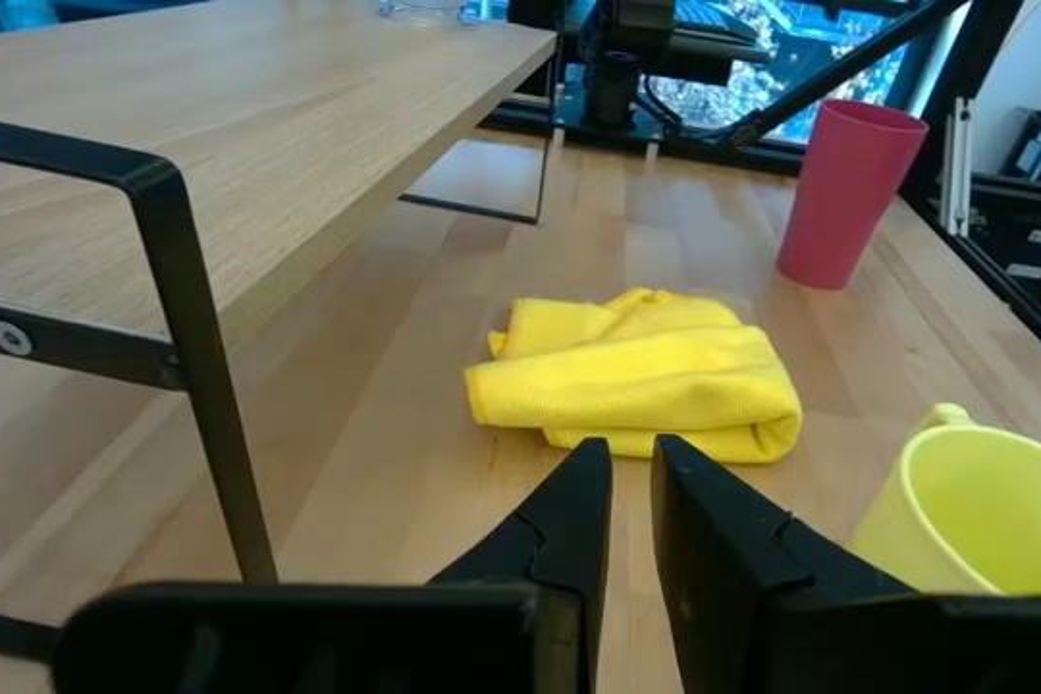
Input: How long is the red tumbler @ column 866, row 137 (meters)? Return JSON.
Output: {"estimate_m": 0.143}
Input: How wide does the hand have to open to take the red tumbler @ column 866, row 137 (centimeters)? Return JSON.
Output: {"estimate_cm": 6.5}
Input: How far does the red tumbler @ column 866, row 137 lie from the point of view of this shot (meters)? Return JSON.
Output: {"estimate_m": 0.431}
